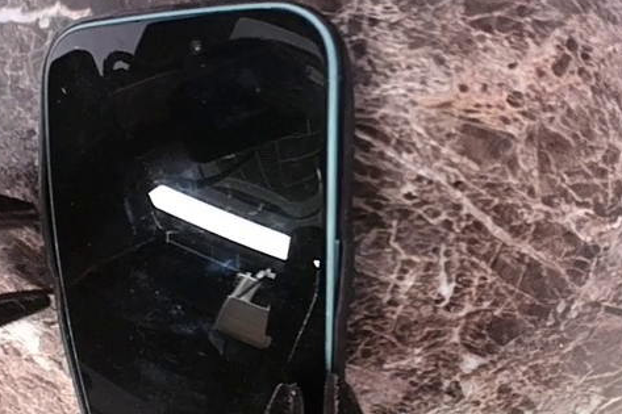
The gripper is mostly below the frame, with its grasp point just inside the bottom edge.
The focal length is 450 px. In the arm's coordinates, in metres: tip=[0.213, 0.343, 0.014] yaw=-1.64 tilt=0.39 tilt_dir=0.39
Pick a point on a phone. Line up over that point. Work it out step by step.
Phone: at (196, 142)
Going straight down, the gripper lands at: (312, 401)
Error right in the picture ≈ -0.024 m
Error up in the picture ≈ 0.058 m
Picture right, in the arm's axes = (cos(yaw), sin(yaw)) = (cos(-1.64), sin(-1.64)) = (-0.069, -0.998)
Picture up, in the arm's axes = (-sin(yaw), cos(yaw)) = (0.998, -0.069)
Move = error right × picture right + error up × picture up = -0.024 × (-0.069, -0.998) + 0.058 × (0.998, -0.069) = (0.060, 0.020) m
New position = tip + move = (0.213, 0.343) + (0.060, 0.020) = (0.273, 0.363) m
Length of the move = √(0.060² + 0.020²) = 0.063 m
Already lined up (within 0.02 m)? 0.063 ≥ 0.02, so no
